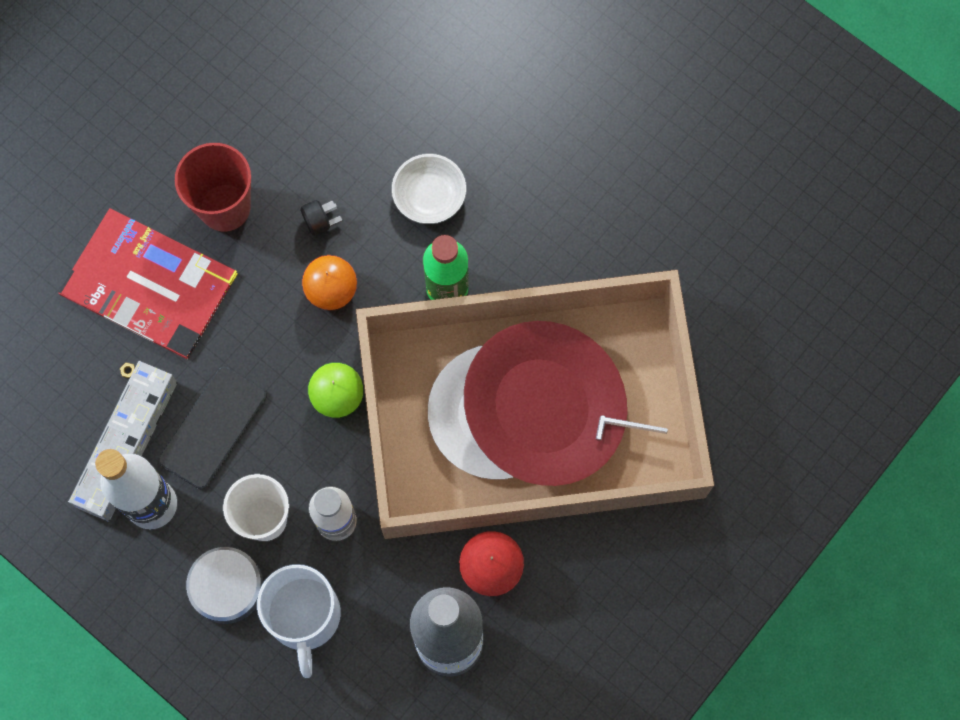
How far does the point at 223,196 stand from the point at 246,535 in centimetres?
44.7

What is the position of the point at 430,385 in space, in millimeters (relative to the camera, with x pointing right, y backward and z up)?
(-59, -2014, -31)

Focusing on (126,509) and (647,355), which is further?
(647,355)

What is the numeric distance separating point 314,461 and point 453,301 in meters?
0.252

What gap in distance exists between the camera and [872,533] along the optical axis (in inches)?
108.46

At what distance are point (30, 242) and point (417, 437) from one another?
0.539 m

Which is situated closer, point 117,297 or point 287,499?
point 287,499

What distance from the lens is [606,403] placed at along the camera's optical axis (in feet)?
6.527

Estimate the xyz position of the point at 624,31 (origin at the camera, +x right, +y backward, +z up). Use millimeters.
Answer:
(184, -2142, 419)

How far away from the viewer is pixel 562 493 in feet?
6.489

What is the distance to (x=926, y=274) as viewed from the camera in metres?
2.053

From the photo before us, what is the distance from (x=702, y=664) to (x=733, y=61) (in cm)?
75.8

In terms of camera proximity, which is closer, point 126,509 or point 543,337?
point 126,509

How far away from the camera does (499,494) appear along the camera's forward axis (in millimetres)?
1978

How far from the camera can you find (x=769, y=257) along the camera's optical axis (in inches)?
81.08

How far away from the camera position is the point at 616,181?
2087mm

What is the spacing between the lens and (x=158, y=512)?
1.913 meters
